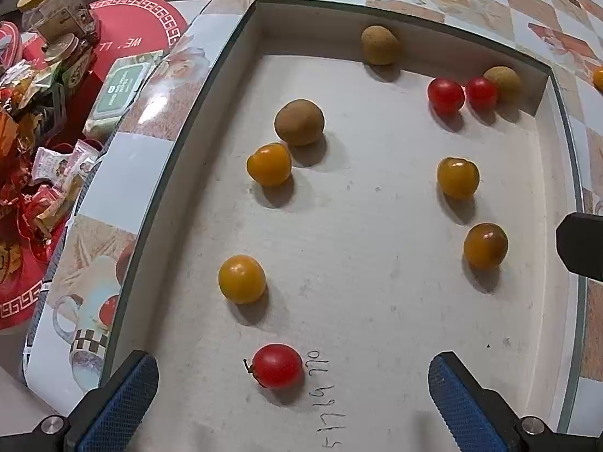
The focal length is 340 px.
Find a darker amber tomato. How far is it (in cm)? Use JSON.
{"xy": [485, 245], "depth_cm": 13.8}
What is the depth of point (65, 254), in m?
0.180
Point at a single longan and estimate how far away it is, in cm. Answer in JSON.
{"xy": [380, 45], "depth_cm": 17.2}
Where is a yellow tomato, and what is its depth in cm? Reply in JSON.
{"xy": [269, 164], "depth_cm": 15.6}
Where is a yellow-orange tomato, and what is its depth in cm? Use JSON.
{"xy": [242, 278], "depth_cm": 14.2}
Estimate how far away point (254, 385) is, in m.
0.147
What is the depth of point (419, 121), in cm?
17.7
